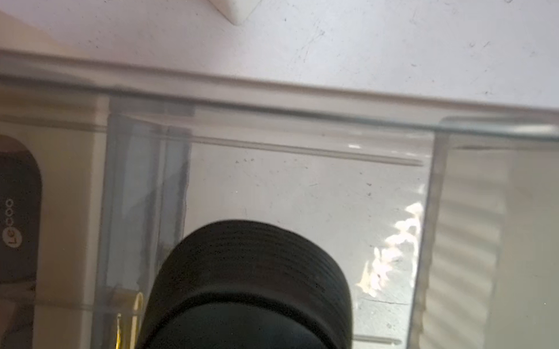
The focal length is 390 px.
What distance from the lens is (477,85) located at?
286mm

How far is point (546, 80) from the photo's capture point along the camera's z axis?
11.33 inches

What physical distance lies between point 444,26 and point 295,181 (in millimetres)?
141

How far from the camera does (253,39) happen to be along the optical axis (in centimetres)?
27.7

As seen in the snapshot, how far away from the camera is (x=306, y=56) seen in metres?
0.28

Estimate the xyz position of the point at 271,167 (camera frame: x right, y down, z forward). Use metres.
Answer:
(-0.008, -0.005, 0.282)

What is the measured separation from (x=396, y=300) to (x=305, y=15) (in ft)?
0.66

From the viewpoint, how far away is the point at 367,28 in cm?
28.1

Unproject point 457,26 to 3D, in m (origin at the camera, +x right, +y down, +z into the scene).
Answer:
(0.117, -0.094, 0.284)

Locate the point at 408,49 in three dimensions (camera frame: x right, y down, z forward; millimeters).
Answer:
(86, -80, 283)

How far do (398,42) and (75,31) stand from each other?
0.766 feet

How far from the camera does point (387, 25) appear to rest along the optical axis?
28.2cm

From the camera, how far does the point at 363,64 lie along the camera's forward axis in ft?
0.93

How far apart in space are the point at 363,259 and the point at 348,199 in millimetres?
42

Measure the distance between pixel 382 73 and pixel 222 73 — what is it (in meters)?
0.11

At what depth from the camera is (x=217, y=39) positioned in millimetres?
276

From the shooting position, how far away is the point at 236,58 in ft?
0.91
